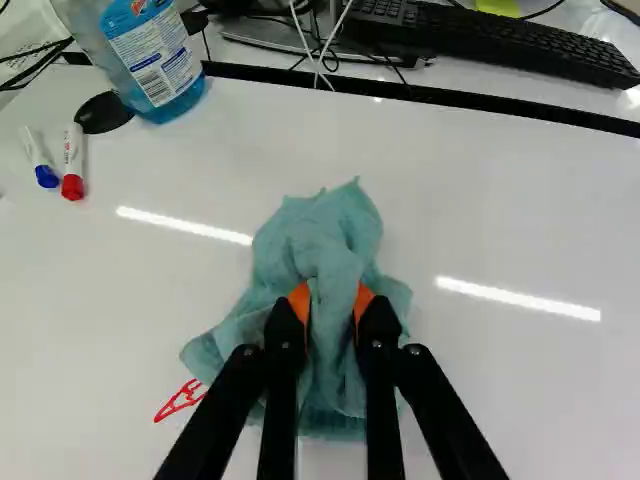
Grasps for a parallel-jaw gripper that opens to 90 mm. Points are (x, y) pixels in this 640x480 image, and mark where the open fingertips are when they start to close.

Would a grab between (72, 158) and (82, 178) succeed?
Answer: No

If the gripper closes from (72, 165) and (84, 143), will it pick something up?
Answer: No

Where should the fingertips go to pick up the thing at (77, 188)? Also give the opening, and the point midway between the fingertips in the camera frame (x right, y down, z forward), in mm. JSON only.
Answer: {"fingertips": [[63, 165], [92, 155]], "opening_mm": 35, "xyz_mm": [-297, -105, 274]}

